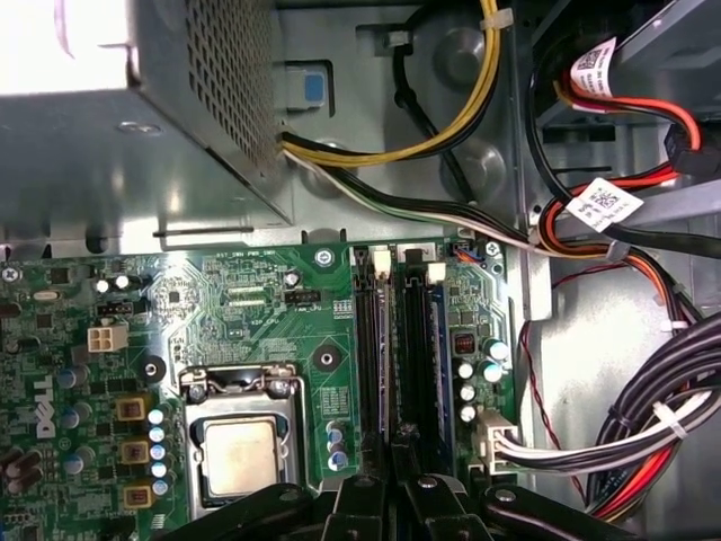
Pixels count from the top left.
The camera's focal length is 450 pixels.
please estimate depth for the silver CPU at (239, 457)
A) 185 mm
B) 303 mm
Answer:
A
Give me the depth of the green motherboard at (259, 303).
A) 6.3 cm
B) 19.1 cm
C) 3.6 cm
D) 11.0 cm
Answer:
B
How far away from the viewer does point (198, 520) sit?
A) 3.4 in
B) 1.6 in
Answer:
A
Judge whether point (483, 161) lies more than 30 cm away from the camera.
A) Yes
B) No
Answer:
B
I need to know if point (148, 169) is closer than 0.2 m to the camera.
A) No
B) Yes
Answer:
B
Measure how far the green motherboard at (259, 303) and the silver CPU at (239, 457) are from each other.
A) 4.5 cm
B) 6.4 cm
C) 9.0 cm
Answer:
B
